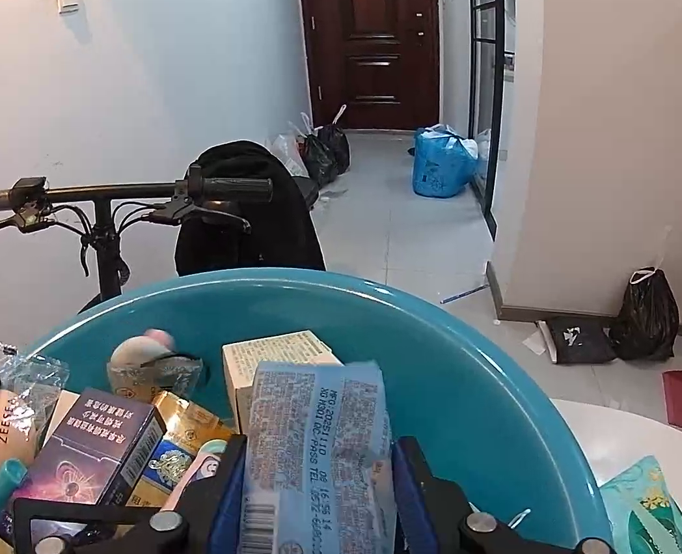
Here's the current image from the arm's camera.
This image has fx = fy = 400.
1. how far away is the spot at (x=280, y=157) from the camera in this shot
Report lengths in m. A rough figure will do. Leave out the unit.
2.36
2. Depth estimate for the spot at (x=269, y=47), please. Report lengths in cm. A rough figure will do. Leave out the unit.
233
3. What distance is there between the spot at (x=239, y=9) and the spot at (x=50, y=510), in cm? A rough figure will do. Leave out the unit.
239
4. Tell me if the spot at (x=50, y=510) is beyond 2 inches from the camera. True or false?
True
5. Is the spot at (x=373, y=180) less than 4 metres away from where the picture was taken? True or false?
True
